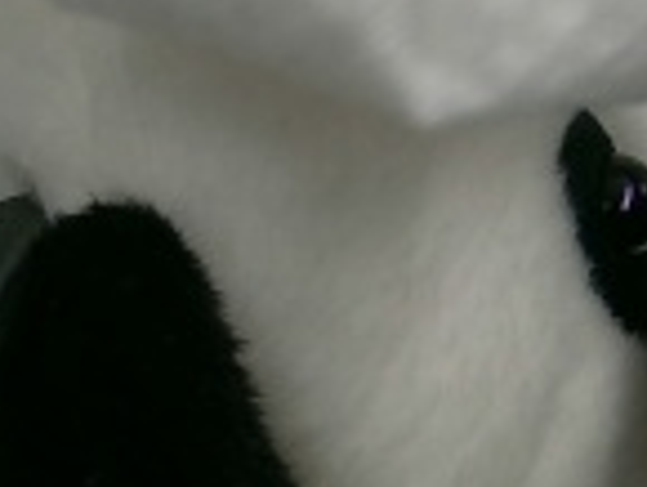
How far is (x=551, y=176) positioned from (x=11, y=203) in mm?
52

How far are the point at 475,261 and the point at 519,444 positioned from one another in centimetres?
1.7

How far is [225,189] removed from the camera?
0.09 metres

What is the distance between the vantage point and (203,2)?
7.5 cm

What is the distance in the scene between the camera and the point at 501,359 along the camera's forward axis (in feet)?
0.26

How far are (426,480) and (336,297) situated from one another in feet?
0.06

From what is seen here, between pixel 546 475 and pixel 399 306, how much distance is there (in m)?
0.02

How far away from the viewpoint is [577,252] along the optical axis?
0.09 meters

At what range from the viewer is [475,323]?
78mm

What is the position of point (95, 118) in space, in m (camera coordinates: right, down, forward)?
(-0.020, -0.011, 0.085)

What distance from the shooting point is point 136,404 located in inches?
3.29

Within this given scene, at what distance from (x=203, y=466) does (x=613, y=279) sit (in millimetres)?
40

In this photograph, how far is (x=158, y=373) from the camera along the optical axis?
83 mm

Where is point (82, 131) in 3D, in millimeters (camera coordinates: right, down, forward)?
(-22, -10, 87)

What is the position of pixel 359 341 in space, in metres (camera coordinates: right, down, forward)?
(0.003, 0.007, 0.075)

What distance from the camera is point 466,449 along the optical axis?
0.261 ft

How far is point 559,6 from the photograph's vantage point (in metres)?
0.07

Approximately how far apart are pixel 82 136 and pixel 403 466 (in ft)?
0.13
